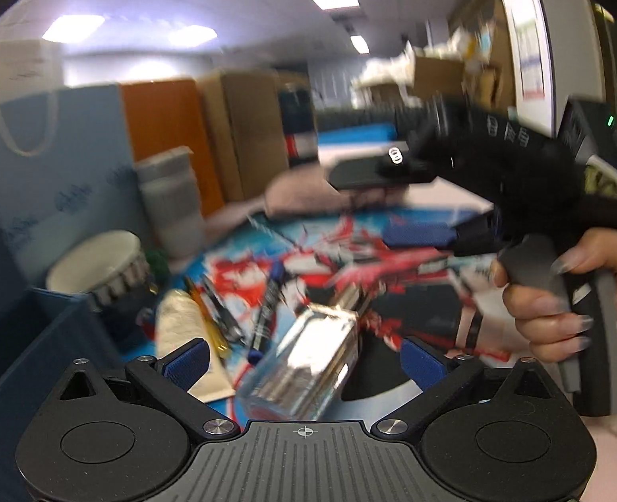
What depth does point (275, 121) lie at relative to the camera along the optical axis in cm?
66.6

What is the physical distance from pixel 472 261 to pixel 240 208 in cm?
43.1

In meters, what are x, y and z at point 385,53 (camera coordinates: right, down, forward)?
(1.460, -3.822, 4.656)

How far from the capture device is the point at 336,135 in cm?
133.8

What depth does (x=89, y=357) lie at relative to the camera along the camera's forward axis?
14.7 centimetres

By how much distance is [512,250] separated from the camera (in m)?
0.153

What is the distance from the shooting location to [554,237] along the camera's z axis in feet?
0.430

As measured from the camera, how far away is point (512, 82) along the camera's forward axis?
1385 mm

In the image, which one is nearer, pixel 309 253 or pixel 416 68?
pixel 309 253

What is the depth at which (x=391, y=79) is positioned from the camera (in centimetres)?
154.5

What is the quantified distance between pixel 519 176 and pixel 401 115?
1582mm

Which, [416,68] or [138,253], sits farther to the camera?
[416,68]

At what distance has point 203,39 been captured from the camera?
395.4 cm

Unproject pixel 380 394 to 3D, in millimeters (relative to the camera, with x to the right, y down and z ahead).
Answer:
(48, 95, 177)

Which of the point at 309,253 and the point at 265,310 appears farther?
the point at 309,253

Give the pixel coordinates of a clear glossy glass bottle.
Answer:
(306,363)

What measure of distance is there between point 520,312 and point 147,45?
17.650 ft

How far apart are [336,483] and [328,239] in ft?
1.175
